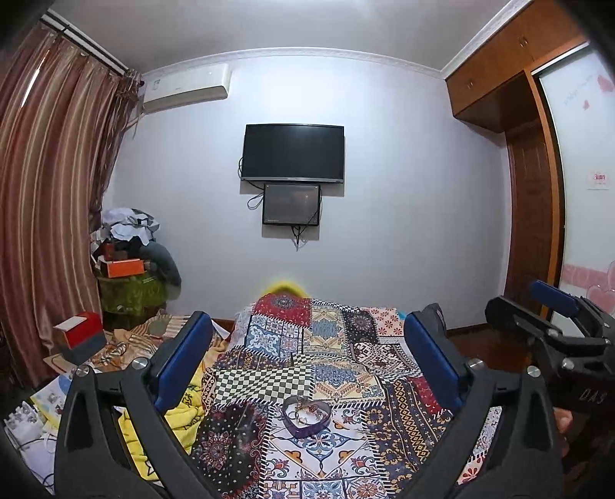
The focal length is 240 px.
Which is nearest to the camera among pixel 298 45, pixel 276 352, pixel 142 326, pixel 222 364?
pixel 222 364

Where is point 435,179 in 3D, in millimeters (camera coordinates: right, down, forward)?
(1040, -556, 1682)

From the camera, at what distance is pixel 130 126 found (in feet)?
5.165

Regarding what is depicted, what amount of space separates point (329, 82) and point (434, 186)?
1216mm

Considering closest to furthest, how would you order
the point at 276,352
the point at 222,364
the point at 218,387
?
1. the point at 218,387
2. the point at 222,364
3. the point at 276,352

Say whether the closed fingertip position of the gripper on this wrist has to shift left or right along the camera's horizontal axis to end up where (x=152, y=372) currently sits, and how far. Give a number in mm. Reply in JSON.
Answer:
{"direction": "left", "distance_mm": 60}

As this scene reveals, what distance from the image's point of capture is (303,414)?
0.393 meters

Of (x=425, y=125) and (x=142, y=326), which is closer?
(x=142, y=326)

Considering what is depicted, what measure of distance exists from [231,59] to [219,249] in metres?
1.732

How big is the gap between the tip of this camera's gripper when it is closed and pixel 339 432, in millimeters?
414

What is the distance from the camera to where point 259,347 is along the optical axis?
73.7 cm

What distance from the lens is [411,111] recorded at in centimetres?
162.9

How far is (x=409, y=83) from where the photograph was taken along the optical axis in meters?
1.603

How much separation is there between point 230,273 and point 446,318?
1.901 metres

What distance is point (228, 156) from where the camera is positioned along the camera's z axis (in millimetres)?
1644

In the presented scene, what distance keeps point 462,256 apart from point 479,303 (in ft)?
1.813

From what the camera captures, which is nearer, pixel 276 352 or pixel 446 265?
pixel 276 352

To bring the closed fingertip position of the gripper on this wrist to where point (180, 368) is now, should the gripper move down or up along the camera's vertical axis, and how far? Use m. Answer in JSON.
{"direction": "down", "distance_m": 0.018}

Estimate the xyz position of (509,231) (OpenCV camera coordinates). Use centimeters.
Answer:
(201.5, -15.6, 173.1)

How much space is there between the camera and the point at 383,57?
155.9cm

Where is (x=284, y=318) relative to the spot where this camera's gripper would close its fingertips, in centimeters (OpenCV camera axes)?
(-9.8, 25.6, 79.9)

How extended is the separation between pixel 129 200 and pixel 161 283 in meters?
0.834

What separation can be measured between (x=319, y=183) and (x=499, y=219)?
5.790 ft

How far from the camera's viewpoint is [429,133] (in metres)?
1.647

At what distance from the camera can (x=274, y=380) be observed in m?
0.503

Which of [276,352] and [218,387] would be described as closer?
[218,387]

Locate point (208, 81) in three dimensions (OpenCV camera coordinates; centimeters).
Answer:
(-81.3, -135.0, 144.5)
